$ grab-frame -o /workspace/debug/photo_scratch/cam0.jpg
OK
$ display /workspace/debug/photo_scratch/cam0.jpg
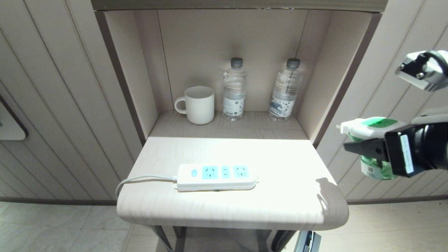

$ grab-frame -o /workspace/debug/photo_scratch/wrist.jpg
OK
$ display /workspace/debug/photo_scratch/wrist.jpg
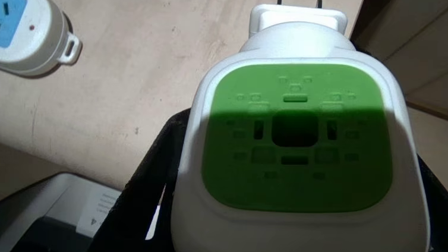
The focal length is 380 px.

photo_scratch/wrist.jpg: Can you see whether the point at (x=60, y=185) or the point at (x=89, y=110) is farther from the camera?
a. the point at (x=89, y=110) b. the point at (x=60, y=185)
b
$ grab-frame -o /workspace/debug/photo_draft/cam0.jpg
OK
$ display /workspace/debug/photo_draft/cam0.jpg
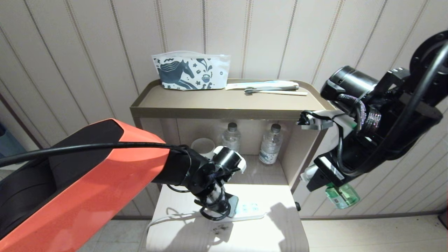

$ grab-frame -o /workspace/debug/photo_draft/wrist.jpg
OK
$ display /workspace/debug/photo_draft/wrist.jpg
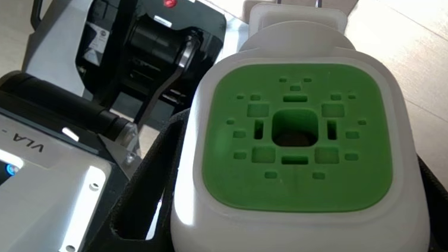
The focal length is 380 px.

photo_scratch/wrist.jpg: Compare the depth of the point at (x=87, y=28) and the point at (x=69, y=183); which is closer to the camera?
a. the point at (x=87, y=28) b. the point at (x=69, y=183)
a
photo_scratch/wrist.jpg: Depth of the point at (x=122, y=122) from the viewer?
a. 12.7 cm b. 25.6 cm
b
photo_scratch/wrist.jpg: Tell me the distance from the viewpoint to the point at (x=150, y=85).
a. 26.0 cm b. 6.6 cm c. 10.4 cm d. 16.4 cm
a
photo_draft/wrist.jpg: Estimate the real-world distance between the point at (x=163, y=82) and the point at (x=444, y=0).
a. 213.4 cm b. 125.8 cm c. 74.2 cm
c
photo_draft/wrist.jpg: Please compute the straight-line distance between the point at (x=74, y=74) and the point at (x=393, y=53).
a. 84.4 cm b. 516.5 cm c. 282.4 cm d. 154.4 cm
a
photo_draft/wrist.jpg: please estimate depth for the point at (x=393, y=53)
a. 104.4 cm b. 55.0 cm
a
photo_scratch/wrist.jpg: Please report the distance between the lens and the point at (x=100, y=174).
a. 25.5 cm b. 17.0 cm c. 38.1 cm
a
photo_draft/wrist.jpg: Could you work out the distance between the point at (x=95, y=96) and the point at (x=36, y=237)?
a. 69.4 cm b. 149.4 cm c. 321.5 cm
a
